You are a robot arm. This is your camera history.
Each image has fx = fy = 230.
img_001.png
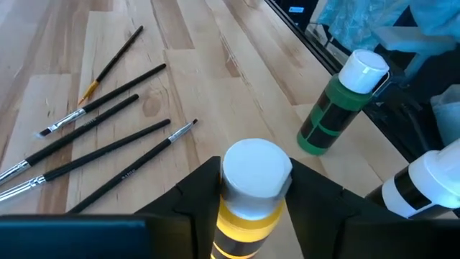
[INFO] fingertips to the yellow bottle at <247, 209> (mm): 25
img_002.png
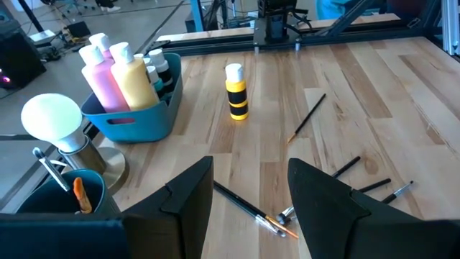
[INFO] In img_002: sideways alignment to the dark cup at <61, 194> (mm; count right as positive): -185
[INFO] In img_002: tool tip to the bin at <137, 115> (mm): 302
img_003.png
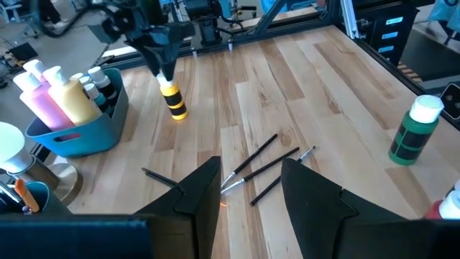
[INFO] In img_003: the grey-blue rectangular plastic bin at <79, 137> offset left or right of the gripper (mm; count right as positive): -281
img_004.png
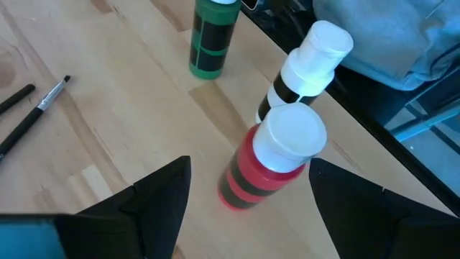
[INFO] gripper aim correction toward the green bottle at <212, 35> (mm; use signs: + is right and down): -25, -63
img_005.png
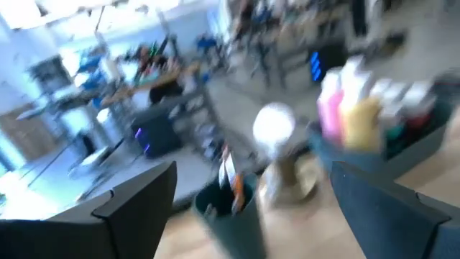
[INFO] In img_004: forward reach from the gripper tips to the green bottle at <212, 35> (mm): 100
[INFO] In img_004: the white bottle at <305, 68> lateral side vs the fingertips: right
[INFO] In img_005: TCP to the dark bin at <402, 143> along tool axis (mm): 231
